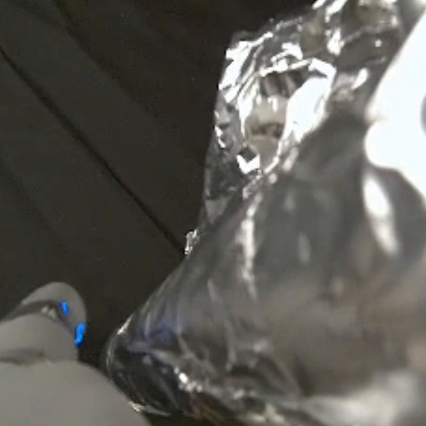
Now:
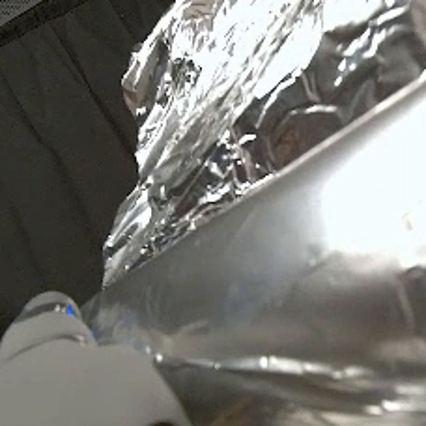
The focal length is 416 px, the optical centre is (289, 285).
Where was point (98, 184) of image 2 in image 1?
[33, 164]
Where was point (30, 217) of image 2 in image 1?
out of view
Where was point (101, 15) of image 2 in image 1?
out of view
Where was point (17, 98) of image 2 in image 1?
out of view
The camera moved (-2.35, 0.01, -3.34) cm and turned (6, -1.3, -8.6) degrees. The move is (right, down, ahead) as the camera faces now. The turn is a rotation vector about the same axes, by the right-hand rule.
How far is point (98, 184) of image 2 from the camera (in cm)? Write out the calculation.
Same point in image 1: (33, 164)
Lens distortion: small, but non-square pixels can throw off triangulation
Estimated depth ~ 58.3 cm
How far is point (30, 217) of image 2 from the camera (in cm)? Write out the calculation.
Same point in image 1: out of view, so can't triangulate
Estimated depth ~ 57.5 cm
